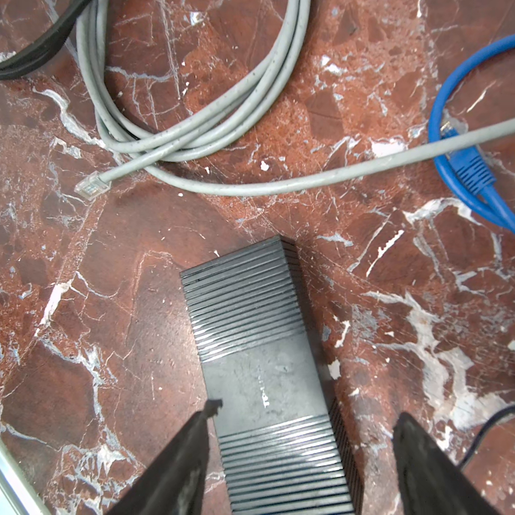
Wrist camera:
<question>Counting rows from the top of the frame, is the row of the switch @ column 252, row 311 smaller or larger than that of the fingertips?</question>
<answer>Smaller.</answer>
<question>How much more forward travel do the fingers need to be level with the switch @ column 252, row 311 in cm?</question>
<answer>6.8 cm.</answer>
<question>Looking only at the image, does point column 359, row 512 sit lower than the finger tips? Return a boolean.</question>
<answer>True.</answer>
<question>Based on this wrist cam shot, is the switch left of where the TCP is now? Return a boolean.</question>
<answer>True</answer>
